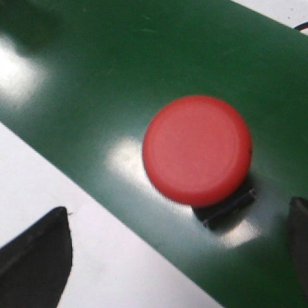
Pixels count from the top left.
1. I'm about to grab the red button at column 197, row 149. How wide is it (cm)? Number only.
3.8
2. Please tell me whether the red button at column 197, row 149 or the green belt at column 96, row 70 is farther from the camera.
green belt
